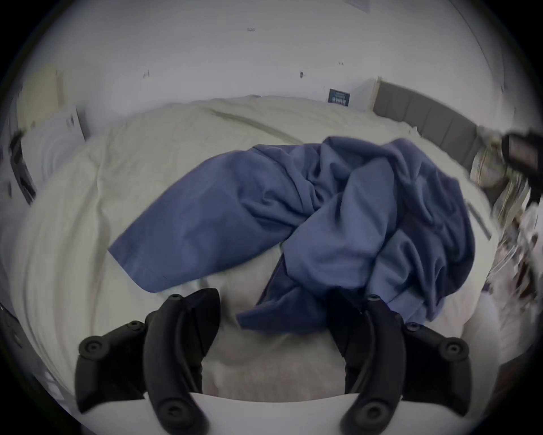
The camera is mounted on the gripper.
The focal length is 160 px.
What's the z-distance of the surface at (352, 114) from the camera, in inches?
23.5 in

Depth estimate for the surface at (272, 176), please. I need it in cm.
18.0 cm

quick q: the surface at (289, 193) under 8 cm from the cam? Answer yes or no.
no

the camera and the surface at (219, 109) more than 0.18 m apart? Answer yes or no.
yes

